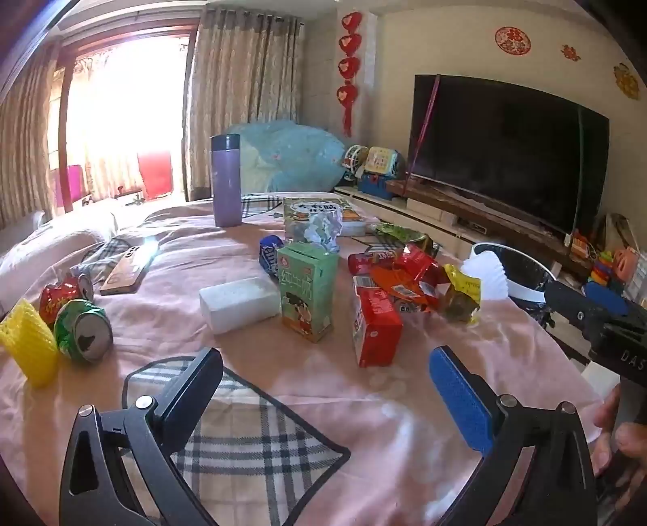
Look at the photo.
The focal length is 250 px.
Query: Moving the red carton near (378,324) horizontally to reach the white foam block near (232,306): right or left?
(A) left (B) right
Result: (A)
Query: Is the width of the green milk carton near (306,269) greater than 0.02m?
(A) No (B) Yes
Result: (B)
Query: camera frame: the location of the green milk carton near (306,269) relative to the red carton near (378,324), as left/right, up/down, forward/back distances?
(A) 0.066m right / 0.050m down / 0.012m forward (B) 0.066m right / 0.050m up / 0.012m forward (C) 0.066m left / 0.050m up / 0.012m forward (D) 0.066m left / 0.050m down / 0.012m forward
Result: (C)
